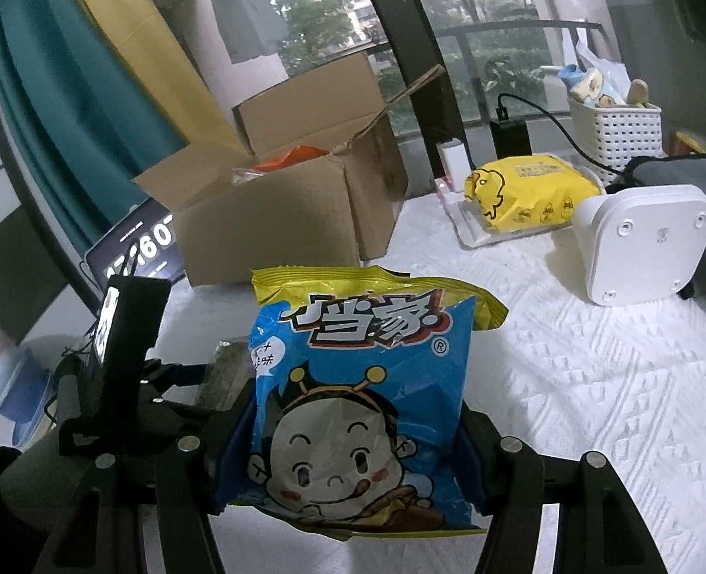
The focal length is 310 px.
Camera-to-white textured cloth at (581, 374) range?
Around 14.8 cm.
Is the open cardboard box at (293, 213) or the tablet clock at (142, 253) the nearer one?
The open cardboard box.
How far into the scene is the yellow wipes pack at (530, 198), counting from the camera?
Around 21.8 cm.
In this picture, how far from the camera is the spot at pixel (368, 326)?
Around 10.3 cm.
